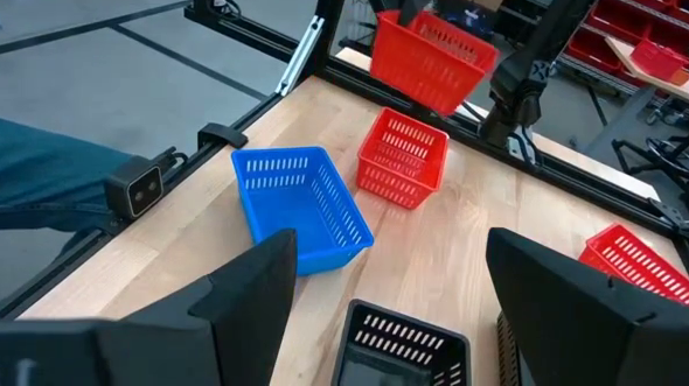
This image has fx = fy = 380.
### How far do the arm's fingertips sit from the red basket located at column 432, row 60? No need to be exact.
0.30 metres

### how far the blue basket located at column 296, row 195 from gripper fingers
No need to be exact.
0.37 metres

### What's the planar correction from the current tool axis to the black basket located at column 398, row 351? No need to be exact.
0.03 metres to the right, 0.21 metres down

